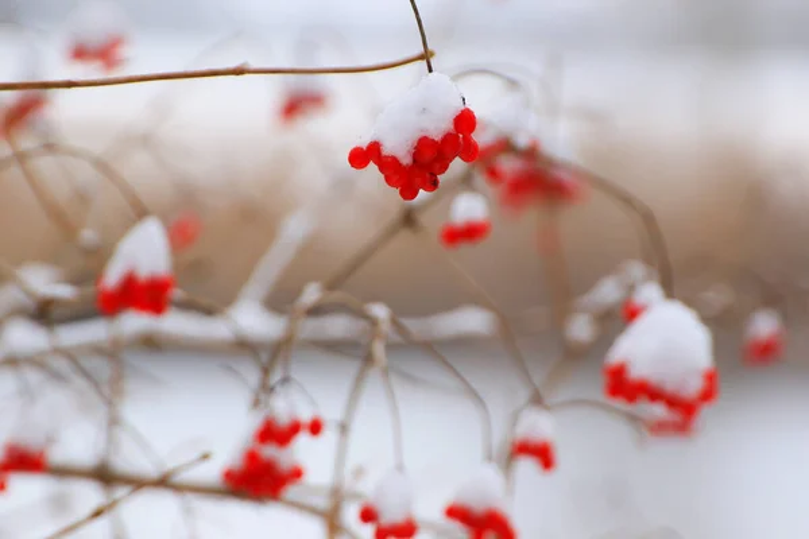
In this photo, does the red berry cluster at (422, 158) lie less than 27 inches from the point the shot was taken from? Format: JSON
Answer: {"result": true}
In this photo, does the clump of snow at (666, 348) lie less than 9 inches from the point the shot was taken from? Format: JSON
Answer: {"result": false}
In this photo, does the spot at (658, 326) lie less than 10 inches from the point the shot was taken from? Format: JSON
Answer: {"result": false}
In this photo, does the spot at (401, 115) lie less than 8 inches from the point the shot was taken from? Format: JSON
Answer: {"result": false}
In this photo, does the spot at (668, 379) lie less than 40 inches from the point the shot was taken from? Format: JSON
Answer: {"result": true}
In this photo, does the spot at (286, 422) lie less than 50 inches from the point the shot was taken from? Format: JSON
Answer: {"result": true}
